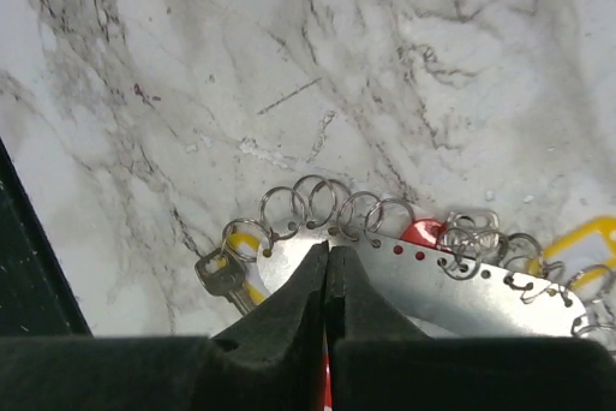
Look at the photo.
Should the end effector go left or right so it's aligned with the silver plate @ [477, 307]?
right
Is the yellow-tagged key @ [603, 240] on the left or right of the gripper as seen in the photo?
right
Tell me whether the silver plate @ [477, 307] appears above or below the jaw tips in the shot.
below
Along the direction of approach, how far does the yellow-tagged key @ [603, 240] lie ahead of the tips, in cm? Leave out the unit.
3.4
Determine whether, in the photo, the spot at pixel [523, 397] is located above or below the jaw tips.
below
